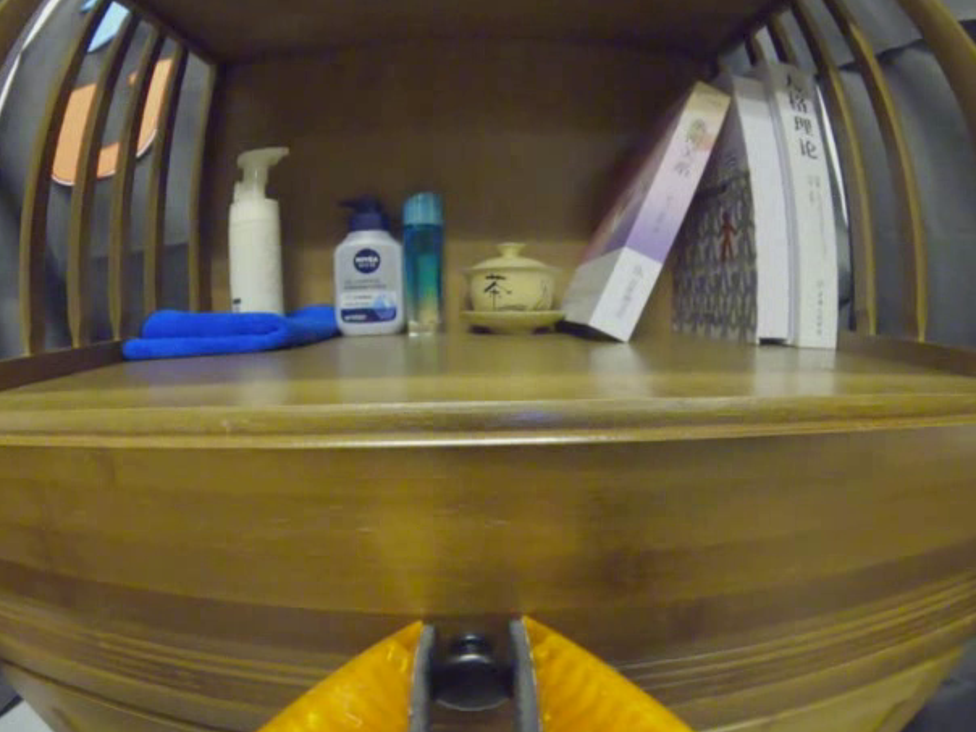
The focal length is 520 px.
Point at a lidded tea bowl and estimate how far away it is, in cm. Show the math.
Pixel: (513, 281)
Edge pixels: (467, 286), (557, 290)
Apparent span = √((557 - 467)² + (290 - 286)²) = 90 px
Actual span ≈ 7.2 cm
Depth = focal length × actual span / apparent span = 520 × 7.2 / 90 = 41.6 cm
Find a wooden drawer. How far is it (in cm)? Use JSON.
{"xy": [459, 545], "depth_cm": 13.1}
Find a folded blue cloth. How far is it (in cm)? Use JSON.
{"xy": [215, 332], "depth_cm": 33.3}
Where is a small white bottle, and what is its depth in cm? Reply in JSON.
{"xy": [369, 269], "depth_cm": 41.9}
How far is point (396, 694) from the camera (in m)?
0.101
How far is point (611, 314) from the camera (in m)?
0.323
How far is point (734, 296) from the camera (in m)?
0.343
